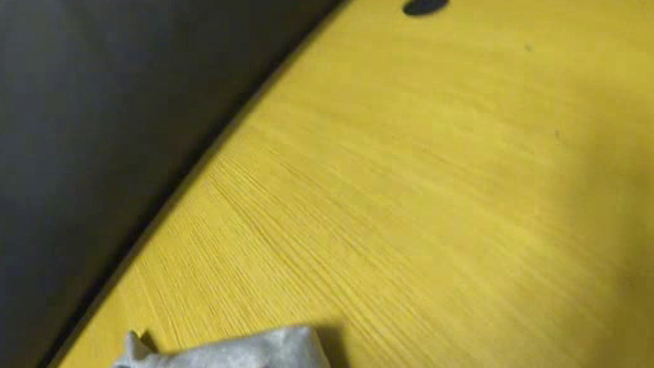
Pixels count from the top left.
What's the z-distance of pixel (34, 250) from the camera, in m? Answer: 0.327 m.
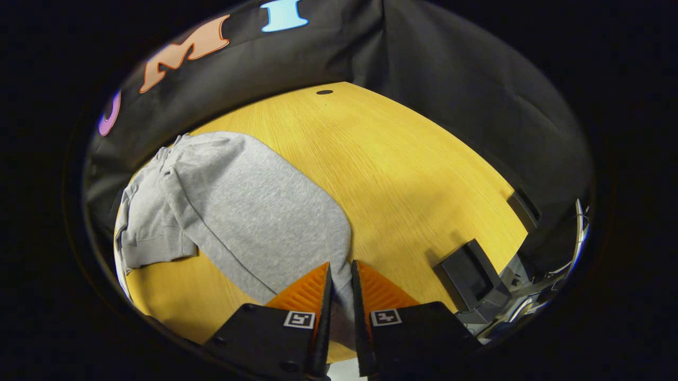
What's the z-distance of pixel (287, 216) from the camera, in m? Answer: 0.173 m.
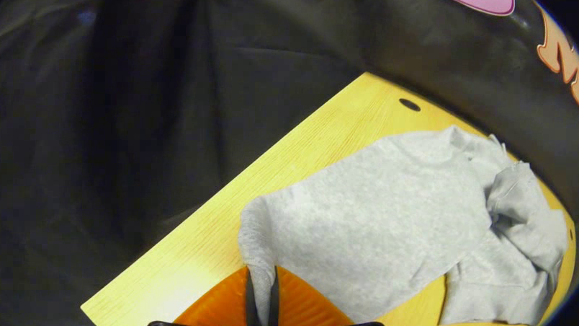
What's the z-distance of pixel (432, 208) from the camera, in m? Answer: 0.231 m.
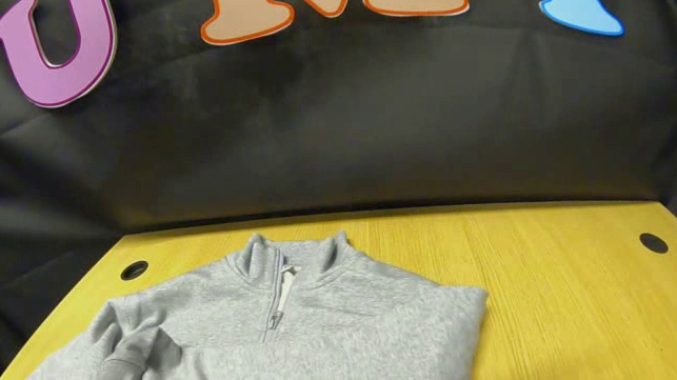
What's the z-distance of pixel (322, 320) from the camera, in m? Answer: 0.323 m.
